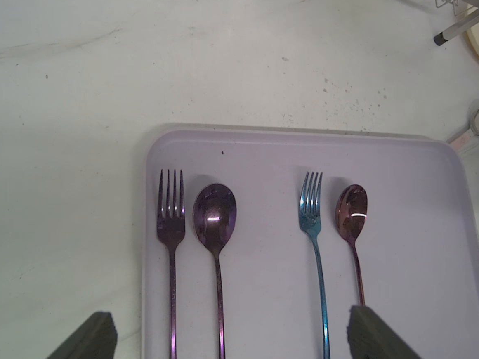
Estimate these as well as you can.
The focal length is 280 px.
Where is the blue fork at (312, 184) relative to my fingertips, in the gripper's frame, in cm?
Shift 10.5 cm right, 6.2 cm down and 18.4 cm forward.
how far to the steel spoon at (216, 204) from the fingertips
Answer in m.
approx 0.143 m
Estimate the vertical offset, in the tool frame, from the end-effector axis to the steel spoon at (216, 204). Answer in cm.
The gripper should go 5.0 cm down.
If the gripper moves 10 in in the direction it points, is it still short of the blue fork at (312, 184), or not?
no
